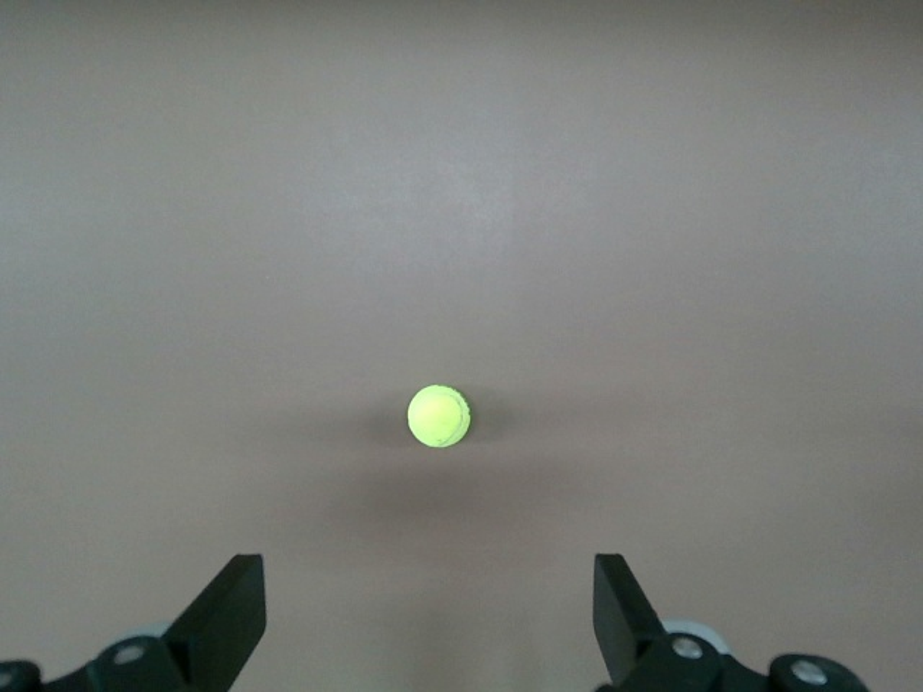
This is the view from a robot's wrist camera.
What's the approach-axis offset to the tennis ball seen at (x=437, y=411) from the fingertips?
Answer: 41.3 centimeters
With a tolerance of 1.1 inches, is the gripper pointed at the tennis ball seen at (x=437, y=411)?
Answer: no
